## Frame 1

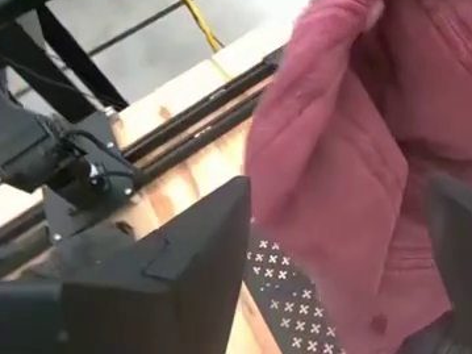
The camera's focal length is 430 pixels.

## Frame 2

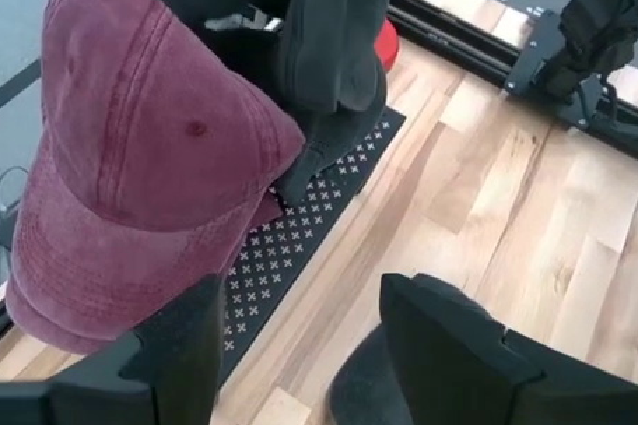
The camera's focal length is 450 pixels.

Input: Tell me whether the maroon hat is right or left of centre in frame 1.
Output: right
